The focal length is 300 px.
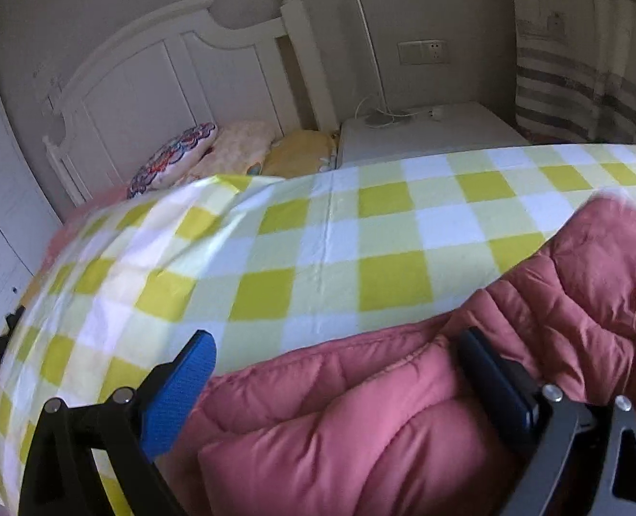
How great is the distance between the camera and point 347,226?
0.299 m

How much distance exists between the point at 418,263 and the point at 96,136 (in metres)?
1.607

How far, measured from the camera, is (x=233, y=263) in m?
0.311

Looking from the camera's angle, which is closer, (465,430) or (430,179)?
(465,430)

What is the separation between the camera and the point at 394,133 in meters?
0.832

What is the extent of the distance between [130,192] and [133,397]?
3.225 ft

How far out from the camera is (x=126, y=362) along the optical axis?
0.742 ft

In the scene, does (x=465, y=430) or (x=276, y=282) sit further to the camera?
(x=276, y=282)

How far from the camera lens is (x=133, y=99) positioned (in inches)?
38.18

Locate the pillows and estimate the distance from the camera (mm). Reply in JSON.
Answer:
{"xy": [224, 151], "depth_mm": 878}

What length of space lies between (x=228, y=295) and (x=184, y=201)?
0.188m

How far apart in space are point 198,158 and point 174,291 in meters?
0.691

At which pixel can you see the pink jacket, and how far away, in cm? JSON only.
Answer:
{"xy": [435, 414], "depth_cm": 8.2}

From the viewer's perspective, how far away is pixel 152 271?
29.9 cm

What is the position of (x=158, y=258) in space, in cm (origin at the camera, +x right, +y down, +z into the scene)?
(-19.0, 0.1, 31.5)

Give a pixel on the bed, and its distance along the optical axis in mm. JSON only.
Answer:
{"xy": [329, 242], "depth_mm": 291}

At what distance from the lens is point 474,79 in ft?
2.731

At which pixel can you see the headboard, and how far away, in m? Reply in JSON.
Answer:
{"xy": [185, 60], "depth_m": 0.868}

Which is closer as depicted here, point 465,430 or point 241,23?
point 465,430

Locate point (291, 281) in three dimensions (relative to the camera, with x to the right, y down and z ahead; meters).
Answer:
(-0.024, 0.022, 0.267)

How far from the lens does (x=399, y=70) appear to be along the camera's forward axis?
0.868 meters
